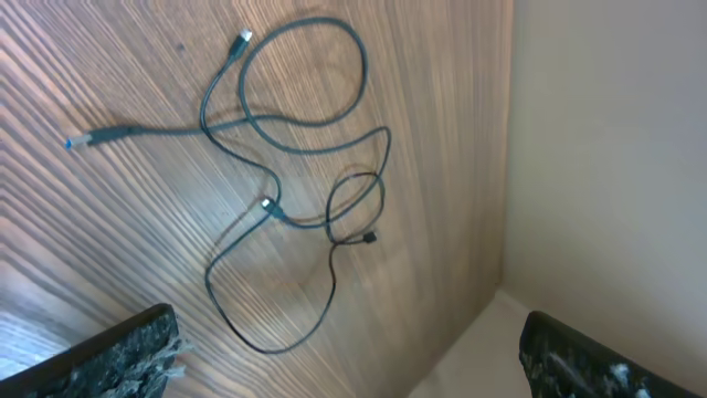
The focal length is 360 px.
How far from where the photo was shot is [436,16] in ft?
1.376

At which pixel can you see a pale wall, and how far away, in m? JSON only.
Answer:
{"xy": [607, 166], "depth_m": 0.560}

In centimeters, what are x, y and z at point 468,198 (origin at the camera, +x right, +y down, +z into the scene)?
(21.4, -0.3, 66.8)

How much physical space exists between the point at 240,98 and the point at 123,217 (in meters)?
0.138

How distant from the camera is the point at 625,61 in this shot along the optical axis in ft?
1.479

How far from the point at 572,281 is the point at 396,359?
43.2 centimetres

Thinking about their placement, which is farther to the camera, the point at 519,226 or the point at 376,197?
the point at 519,226

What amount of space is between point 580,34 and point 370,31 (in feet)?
1.001

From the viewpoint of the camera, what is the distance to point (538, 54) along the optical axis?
1.740 feet

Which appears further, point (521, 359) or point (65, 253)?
point (65, 253)

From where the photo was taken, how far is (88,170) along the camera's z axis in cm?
26.2

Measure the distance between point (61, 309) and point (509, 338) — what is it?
1.013 meters

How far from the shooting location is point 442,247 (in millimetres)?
684

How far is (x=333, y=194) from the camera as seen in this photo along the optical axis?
43.6 centimetres

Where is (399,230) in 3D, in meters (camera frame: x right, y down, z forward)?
(0.071, 0.048, 0.565)

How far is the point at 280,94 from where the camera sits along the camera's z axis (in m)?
0.335

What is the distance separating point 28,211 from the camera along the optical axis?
24.9cm

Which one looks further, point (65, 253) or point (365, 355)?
point (365, 355)
